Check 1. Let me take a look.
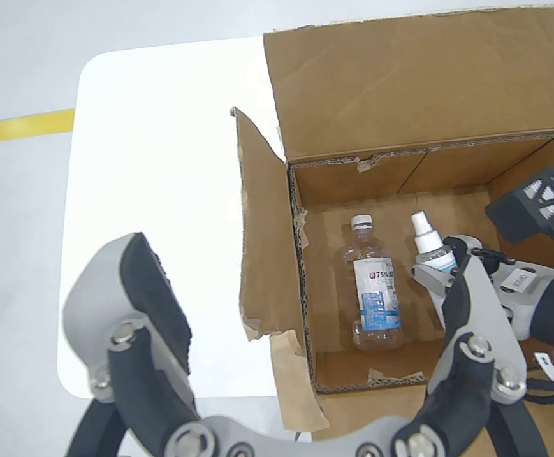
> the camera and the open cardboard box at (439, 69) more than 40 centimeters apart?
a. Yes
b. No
b
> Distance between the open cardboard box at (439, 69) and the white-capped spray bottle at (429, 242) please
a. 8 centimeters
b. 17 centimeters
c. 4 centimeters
b
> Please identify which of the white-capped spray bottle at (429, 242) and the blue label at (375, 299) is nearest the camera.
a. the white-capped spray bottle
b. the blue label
a
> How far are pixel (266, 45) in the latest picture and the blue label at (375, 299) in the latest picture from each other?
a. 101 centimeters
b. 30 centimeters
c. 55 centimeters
b
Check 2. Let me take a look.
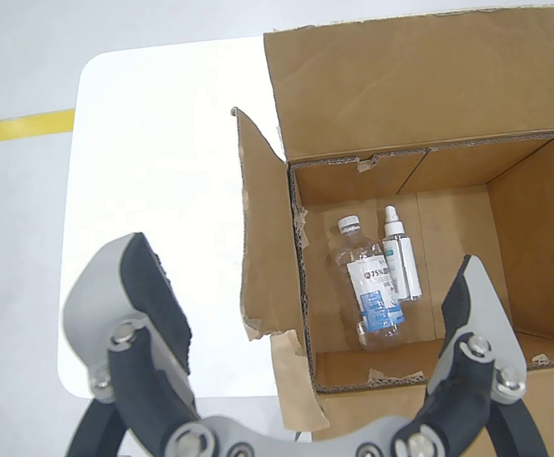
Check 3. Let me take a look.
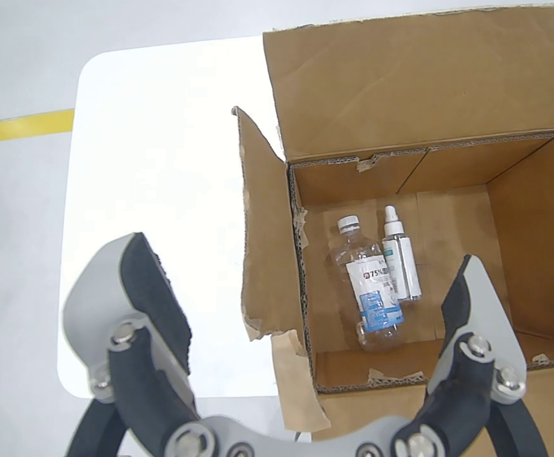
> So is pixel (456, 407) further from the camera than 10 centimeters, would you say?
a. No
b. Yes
a
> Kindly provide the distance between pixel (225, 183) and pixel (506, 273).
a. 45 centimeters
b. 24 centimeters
a
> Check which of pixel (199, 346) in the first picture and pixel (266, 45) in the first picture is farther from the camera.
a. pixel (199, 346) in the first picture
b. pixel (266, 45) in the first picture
a
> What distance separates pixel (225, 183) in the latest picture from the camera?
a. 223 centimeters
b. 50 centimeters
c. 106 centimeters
b
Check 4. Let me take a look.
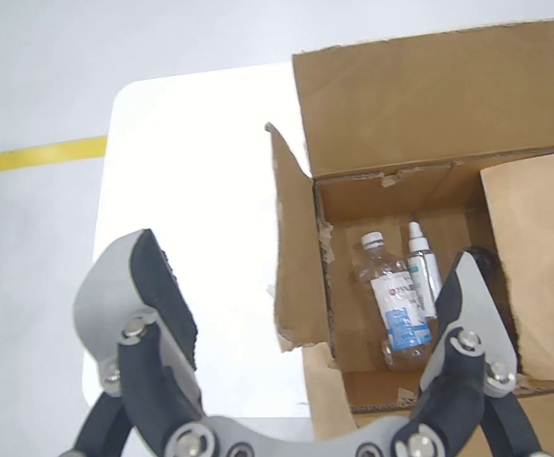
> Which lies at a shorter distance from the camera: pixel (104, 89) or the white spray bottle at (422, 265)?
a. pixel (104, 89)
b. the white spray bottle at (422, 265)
b
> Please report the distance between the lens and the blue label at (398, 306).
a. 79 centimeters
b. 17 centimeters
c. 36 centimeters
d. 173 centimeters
c
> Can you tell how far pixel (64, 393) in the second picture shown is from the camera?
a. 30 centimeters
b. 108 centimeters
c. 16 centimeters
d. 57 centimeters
b
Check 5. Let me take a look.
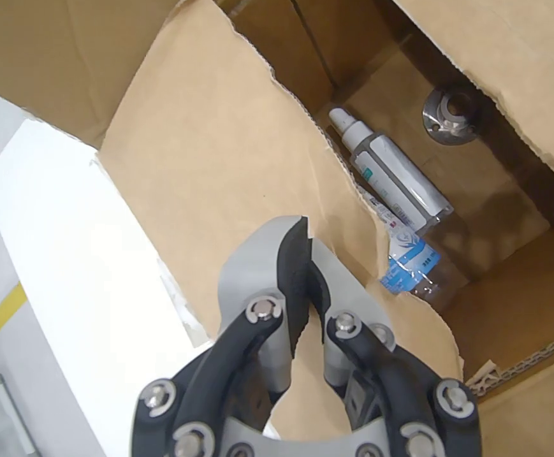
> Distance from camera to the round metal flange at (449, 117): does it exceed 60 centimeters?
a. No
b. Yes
a
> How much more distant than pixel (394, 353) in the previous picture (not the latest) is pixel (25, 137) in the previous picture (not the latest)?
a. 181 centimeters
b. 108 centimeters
b
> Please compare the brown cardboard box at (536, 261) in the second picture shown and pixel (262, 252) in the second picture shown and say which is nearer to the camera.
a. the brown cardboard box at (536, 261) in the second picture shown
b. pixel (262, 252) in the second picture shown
b
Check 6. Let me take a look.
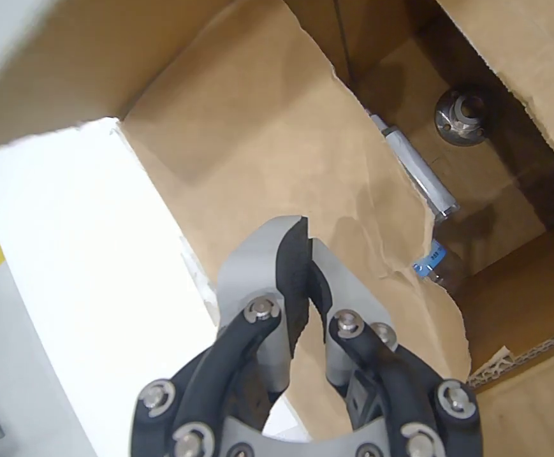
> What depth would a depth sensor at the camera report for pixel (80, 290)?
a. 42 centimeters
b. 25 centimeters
a
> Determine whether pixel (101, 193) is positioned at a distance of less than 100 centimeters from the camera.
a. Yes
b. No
a
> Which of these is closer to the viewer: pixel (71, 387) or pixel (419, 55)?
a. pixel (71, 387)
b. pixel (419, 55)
b
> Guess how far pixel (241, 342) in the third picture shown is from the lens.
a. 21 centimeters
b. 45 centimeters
b
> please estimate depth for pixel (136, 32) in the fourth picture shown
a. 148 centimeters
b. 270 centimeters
a
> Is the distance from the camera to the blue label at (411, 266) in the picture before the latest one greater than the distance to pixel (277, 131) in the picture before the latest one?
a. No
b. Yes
b
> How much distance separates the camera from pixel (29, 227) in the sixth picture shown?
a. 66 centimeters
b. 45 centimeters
b
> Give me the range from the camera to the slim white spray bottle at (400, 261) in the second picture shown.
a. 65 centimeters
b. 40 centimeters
b
